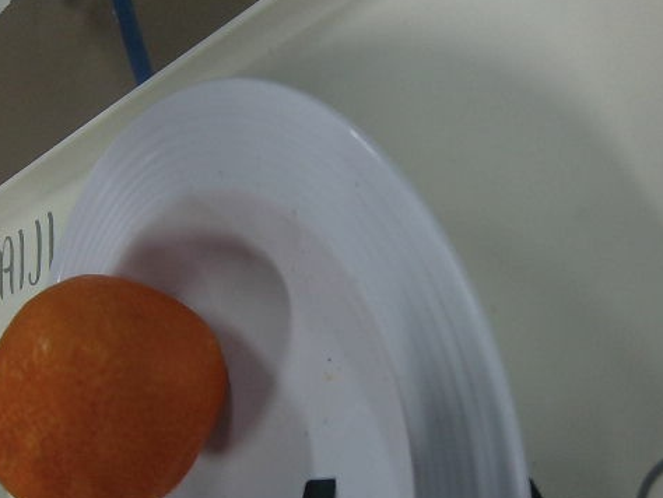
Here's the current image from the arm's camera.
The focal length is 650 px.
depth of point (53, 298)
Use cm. Around 19.9 centimeters.
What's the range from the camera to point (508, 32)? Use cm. 17.2 centimeters.
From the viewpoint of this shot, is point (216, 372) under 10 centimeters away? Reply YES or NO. NO
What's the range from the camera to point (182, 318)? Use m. About 0.214 meters from the camera.
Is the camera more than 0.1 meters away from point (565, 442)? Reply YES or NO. YES
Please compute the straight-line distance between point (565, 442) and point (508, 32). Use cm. Approximately 10.8 centimeters.
